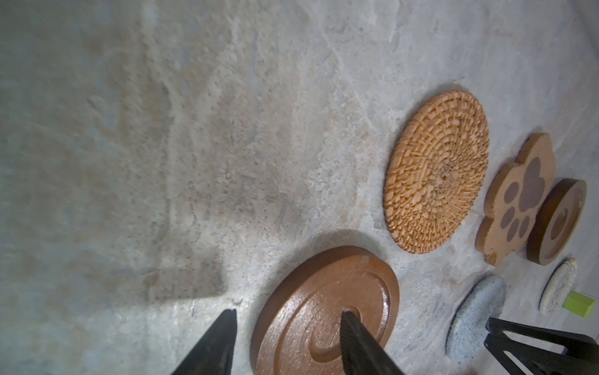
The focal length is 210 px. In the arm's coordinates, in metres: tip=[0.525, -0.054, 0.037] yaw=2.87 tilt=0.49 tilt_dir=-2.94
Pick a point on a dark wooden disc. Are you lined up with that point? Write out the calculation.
Dark wooden disc: at (344, 279)
Going straight down, the gripper lands at: (268, 287)
Offset right in the image ≈ 0.044 m
Offset up in the image ≈ -0.002 m
Image right, in the arm's axes = (cos(yaw), sin(yaw)) = (cos(2.87), sin(2.87)) = (-0.963, 0.268)
Image up, in the arm's axes = (-sin(yaw), cos(yaw)) = (-0.268, -0.963)
Move = offset right × image right + offset up × image up = 0.044 × (-0.963, 0.268) + (-0.002) × (-0.268, -0.963) = (-0.042, 0.014) m
New position = tip + move = (0.525, -0.054) + (-0.042, 0.014) = (0.483, -0.040) m
Distance to move = √((-0.042)² + 0.014²) = 0.044 m
Lined up (within 0.02 m)? 0.044 ≥ 0.02, so no
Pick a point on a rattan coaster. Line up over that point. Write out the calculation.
Rattan coaster: at (440, 160)
Going straight down, the gripper lands at: (268, 287)
Offset right in the image ≈ 0.123 m
Offset up in the image ≈ 0.061 m
Image right, in the arm's axes = (cos(yaw), sin(yaw)) = (cos(2.87), sin(2.87)) = (-0.963, 0.268)
Image up, in the arm's axes = (-sin(yaw), cos(yaw)) = (-0.268, -0.963)
Move = offset right × image right + offset up × image up = 0.123 × (-0.963, 0.268) + 0.061 × (-0.268, -0.963) = (-0.135, -0.026) m
New position = tip + move = (0.525, -0.054) + (-0.135, -0.026) = (0.390, -0.080) m
Distance to move = √((-0.135)² + (-0.026)²) = 0.137 m
Already lined up (within 0.02 m)? 0.137 ≥ 0.02, so no
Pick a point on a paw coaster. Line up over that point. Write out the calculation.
Paw coaster: at (521, 185)
Going straight down, the gripper lands at: (268, 287)
Offset right in the image ≈ 0.255 m
Offset up in the image ≈ 0.035 m
Image right, in the arm's axes = (cos(yaw), sin(yaw)) = (cos(2.87), sin(2.87)) = (-0.963, 0.268)
Image up, in the arm's axes = (-sin(yaw), cos(yaw)) = (-0.268, -0.963)
Move = offset right × image right + offset up × image up = 0.255 × (-0.963, 0.268) + 0.035 × (-0.268, -0.963) = (-0.255, 0.035) m
New position = tip + move = (0.525, -0.054) + (-0.255, 0.035) = (0.270, -0.019) m
Distance to move = √((-0.255)² + 0.035²) = 0.257 m
Already lined up (within 0.02 m)? 0.257 ≥ 0.02, so no
